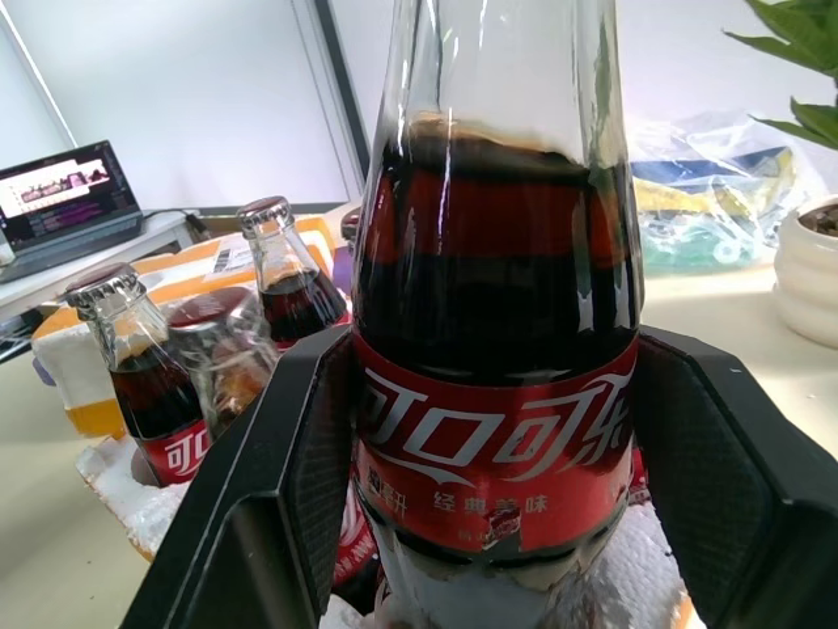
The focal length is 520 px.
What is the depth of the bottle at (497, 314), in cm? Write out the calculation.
Actual span: about 4.3 cm
Opposite edges: (354, 314), (639, 314)
Span in the image = 639 - 354 = 285 px
Distance from the camera = focal length * actual span / span in the image = 520 * 4.3 / 285 = 7.8 cm
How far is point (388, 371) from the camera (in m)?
0.076
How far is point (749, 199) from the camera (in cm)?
44.7
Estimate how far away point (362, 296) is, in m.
0.079
